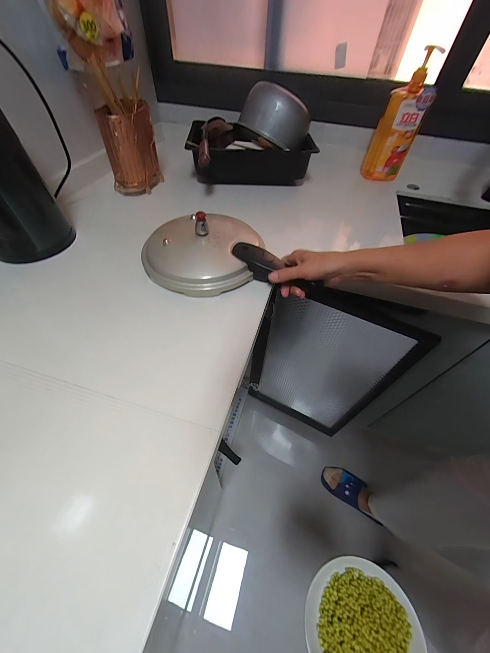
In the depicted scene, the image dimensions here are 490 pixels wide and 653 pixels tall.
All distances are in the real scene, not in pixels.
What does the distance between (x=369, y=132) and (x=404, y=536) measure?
4.168 ft

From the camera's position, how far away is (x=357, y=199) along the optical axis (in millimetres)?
875

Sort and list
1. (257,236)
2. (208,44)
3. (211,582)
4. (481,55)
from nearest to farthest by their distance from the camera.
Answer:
(257,236) → (481,55) → (211,582) → (208,44)

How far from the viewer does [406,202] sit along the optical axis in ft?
2.649

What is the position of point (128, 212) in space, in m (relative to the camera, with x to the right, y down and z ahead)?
(-0.300, -0.294, 0.647)

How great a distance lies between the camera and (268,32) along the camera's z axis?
0.757 metres

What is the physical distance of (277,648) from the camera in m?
0.763

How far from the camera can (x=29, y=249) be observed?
48.1 cm

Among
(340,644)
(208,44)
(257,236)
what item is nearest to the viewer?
(340,644)

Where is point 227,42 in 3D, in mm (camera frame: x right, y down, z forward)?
(-57, -919, 815)

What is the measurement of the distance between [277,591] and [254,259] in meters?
1.046

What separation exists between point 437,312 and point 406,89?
0.641 m

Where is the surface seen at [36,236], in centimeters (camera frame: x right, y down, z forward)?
(-39.9, -17.2, 48.1)

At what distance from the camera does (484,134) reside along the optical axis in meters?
0.750

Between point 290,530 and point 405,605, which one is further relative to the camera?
point 290,530

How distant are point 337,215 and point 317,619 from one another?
3.460ft

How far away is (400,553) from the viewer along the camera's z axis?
801 millimetres

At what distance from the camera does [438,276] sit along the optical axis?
0.377m

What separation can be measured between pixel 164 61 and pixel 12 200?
0.735 m

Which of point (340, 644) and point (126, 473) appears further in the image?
point (126, 473)

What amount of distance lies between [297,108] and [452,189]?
0.601 meters

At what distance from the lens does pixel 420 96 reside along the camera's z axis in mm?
648
